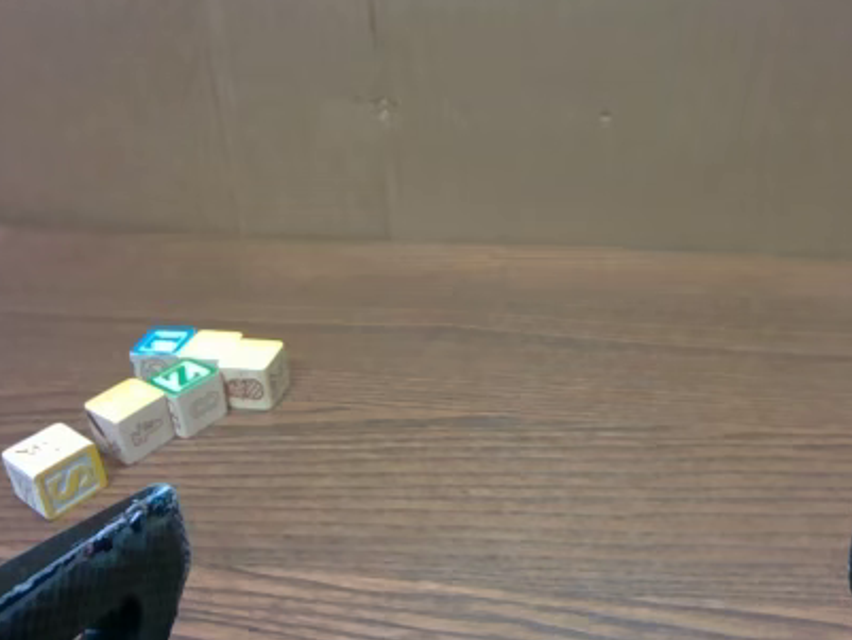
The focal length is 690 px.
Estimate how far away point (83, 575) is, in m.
0.073
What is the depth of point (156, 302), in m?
0.539
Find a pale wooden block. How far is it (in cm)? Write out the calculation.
Position in the image: (253, 366)
Edges: (254, 339), (254, 409)
Apparent size = 409 - 339 = 70 px
True size ≈ 4.2 cm
Depth = focal length × true size / apparent size = 690 × 4.2 / 70 = 41.4 cm
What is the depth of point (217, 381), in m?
0.402
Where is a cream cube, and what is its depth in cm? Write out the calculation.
Position in the image: (56, 468)
Edges: (37, 435), (74, 504)
Apparent size = √((74 - 37)² + (504 - 435)²) = 78 px
True size ≈ 3.9 cm
Depth = focal length × true size / apparent size = 690 × 3.9 / 78 = 34.5 cm
